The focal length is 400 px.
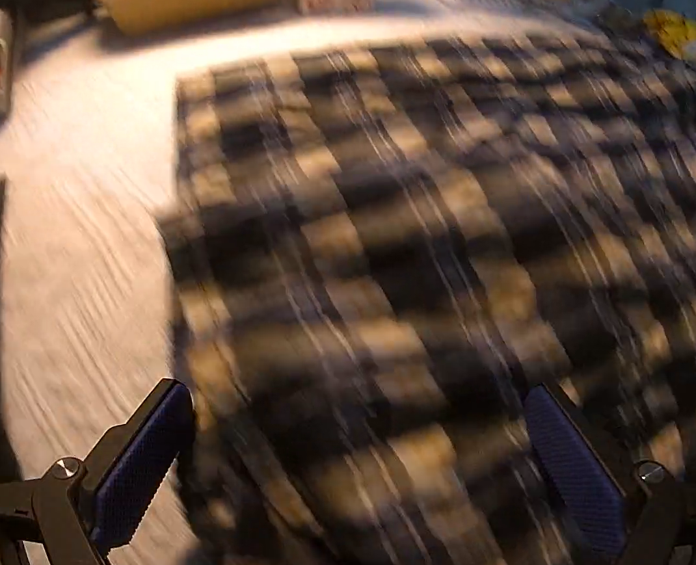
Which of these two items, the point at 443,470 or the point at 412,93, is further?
the point at 412,93

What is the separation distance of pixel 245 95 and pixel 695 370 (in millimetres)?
265

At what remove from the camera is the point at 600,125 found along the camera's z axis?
0.205 m

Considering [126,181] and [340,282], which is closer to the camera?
[340,282]

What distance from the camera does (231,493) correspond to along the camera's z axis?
3.96 inches

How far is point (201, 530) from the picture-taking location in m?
0.100

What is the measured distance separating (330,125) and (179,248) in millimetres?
103

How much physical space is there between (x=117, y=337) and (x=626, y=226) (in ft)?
0.740

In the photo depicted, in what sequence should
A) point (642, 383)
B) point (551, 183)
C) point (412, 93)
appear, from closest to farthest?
point (642, 383), point (551, 183), point (412, 93)

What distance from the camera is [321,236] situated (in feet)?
0.450

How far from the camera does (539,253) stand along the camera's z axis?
0.135 metres

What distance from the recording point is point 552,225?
0.461 ft

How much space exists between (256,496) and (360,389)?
0.043m

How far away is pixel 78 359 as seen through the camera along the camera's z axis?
0.127 metres

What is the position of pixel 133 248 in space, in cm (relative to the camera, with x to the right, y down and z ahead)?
(-9.2, -1.4, 15.4)

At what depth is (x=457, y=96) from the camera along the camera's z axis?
20.9cm

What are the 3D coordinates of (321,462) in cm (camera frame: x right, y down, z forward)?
(-0.7, 4.8, 9.9)
